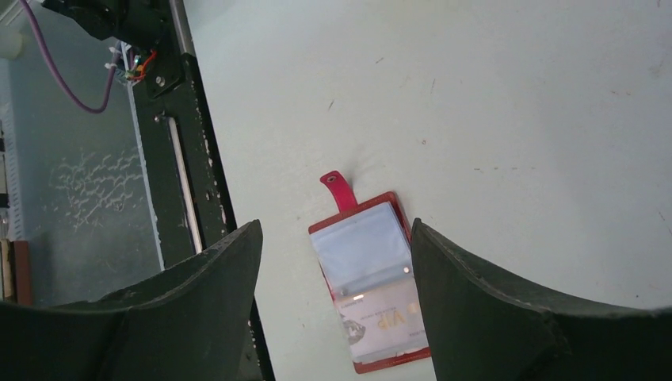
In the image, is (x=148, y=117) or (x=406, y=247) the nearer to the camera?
(x=406, y=247)

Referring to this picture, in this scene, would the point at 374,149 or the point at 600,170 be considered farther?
the point at 374,149

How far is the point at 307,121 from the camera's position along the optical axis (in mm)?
401

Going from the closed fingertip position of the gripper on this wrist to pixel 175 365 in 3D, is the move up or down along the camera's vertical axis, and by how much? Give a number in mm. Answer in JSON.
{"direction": "down", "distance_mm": 19}

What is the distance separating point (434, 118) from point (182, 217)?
34.8 cm

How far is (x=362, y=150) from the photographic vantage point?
0.368 meters

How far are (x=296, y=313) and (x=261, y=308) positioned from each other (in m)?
0.049

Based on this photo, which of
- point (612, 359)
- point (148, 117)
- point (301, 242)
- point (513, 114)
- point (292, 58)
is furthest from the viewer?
point (148, 117)

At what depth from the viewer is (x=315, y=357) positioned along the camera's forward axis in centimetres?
36.7

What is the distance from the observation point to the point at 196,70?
1.622 feet

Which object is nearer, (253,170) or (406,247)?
(406,247)

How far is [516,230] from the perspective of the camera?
0.982 feet

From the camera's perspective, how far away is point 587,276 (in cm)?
27.5

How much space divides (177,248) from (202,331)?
421 millimetres

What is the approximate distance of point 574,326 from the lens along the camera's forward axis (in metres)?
0.047

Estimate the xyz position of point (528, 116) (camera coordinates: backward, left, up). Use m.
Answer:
(-0.304, -0.170, 0.067)

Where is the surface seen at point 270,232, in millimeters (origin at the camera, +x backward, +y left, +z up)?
(-407, 81, -49)

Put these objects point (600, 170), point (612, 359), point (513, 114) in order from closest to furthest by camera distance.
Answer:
point (612, 359) < point (600, 170) < point (513, 114)

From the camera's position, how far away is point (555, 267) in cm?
28.5

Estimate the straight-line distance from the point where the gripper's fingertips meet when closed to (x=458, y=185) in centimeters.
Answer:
21.0

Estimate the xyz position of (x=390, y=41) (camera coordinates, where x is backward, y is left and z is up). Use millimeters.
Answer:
(-366, -55, 160)

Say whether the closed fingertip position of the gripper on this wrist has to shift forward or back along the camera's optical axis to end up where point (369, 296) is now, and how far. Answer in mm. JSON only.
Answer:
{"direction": "forward", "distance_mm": 187}

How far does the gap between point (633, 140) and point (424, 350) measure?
25.0cm

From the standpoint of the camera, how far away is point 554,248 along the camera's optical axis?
0.287 meters

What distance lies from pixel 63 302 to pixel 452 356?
0.687 metres

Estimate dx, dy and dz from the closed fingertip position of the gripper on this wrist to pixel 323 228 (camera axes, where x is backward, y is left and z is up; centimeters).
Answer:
(-20.9, 1.4, -2.3)

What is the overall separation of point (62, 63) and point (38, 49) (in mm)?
96
